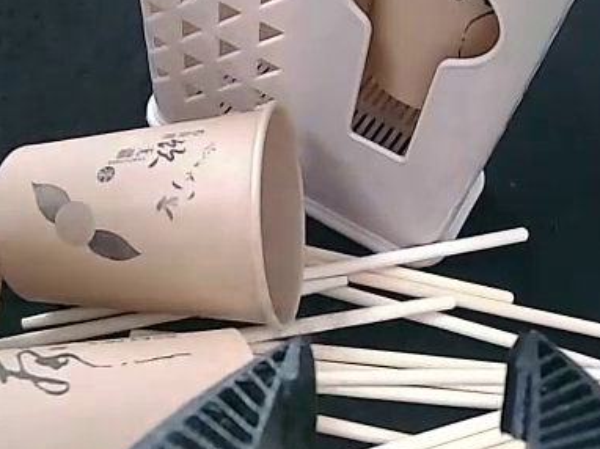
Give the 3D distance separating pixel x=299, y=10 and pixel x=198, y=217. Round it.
Straight line: 7 cm.
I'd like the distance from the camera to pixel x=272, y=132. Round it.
22 cm.
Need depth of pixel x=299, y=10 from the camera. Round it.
Its depth is about 21 cm.
